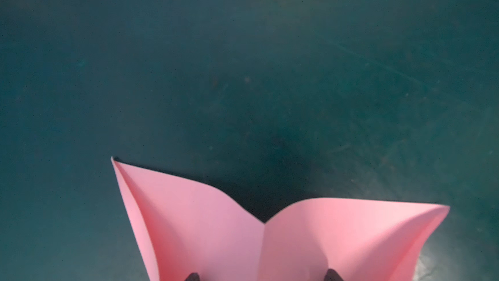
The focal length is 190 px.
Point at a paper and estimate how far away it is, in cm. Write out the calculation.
Location: (372, 253)
Edges: (135, 238), (412, 277)
Size in the image = sqrt((412 - 135)**2 + (277 - 238)**2) = 280 px
Actual size ~ 14.1 cm
Depth = focal length * actual size / size in the image = 190 * 14.1 / 280 = 9.6 cm
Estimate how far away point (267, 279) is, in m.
0.092
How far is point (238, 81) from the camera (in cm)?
9.3
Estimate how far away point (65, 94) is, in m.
0.108
